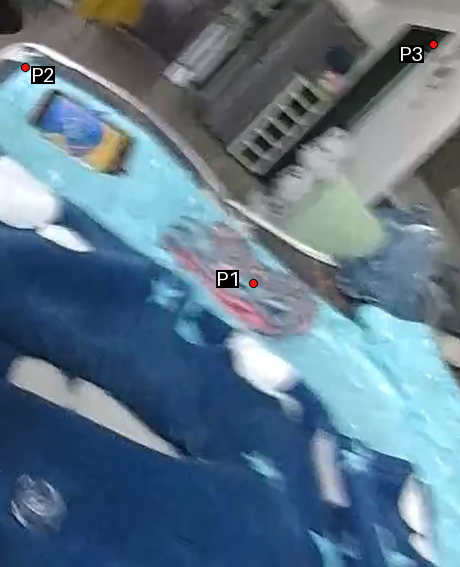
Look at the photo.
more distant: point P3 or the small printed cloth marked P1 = point P3
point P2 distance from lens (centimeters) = 81.7
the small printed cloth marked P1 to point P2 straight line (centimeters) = 52.8
